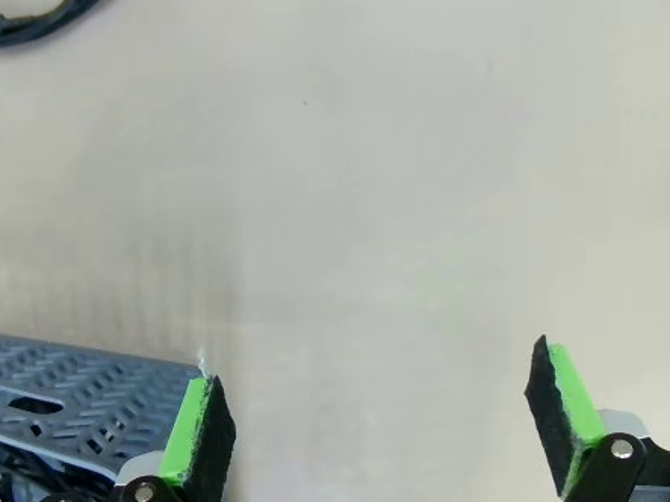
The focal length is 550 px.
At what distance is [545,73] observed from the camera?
0.865ft

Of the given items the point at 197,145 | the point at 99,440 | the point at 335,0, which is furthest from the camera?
the point at 197,145

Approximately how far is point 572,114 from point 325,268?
6.24 inches

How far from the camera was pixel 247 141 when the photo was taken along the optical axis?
0.961 ft

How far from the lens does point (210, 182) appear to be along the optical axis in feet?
0.987

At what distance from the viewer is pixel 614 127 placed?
264 mm

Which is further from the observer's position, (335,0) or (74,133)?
(74,133)

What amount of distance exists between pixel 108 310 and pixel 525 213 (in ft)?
0.845

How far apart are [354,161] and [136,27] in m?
0.149

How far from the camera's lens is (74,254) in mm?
324

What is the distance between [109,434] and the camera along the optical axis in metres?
0.235

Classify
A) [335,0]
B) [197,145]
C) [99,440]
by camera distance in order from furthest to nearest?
1. [197,145]
2. [335,0]
3. [99,440]

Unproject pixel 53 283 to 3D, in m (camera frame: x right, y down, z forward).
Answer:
(-0.186, 0.022, 0.331)

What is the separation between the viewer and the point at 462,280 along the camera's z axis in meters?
0.294

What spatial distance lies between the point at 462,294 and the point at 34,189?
273 millimetres

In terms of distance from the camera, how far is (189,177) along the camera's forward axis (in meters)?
0.302

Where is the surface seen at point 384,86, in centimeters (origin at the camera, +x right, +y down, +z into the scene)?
(2.7, -8.5, 27.7)

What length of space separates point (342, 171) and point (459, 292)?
0.299 feet

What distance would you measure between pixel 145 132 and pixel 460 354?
0.221 metres

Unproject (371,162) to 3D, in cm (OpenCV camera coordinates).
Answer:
(1.9, -4.7, 28.7)

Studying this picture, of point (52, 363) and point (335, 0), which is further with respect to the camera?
point (52, 363)

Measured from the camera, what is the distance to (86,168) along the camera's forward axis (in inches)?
12.18
